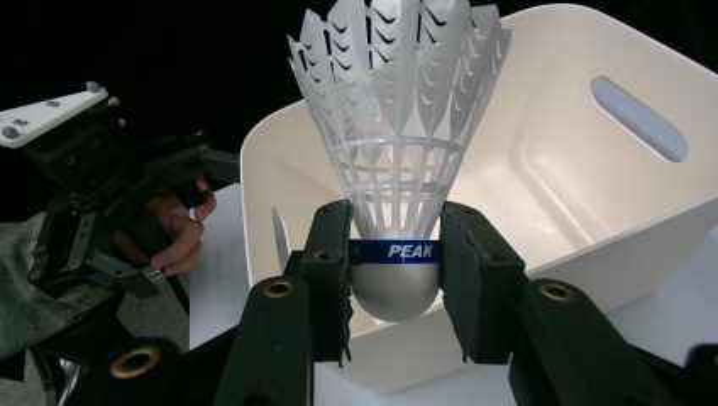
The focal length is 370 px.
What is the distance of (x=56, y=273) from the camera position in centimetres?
21.7

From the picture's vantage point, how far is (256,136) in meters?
0.269

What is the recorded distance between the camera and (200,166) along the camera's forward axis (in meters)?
0.278

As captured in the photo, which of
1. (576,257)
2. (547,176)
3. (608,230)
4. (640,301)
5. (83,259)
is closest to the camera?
(576,257)

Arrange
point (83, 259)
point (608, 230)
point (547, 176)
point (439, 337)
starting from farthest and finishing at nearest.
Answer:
point (547, 176), point (608, 230), point (83, 259), point (439, 337)

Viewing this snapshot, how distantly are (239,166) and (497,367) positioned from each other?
23.2 cm

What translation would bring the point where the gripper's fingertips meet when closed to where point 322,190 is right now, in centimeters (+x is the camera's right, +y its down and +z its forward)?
(-4.1, -1.8, 22.2)

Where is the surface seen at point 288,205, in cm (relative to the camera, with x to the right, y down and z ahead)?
(-5.6, 0.2, 29.5)

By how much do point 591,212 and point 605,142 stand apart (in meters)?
0.060

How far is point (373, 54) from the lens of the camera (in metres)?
0.076

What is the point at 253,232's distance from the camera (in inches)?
8.47

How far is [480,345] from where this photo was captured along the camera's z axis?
73 mm

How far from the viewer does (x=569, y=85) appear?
11.58 inches

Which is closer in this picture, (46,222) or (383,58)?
(383,58)

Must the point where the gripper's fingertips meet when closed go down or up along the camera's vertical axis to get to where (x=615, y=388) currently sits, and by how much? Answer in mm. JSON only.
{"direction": "down", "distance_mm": 18}

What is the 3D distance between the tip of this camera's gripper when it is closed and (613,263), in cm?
12.9

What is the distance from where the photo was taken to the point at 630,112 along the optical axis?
0.368 meters

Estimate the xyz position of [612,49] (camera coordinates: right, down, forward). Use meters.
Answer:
(0.171, -0.103, 0.246)

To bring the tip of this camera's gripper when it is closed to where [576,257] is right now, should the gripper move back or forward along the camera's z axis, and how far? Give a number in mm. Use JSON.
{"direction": "forward", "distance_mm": 41}

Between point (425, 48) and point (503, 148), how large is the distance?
1.020ft

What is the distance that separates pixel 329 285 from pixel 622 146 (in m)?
0.277

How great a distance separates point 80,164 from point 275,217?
0.437 ft

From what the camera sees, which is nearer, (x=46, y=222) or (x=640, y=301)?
(x=46, y=222)

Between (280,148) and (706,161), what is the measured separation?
0.269 metres

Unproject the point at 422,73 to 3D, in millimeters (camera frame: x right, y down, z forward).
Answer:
(13, -27, 76)

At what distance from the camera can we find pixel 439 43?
76 mm

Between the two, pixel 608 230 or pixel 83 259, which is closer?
pixel 83 259
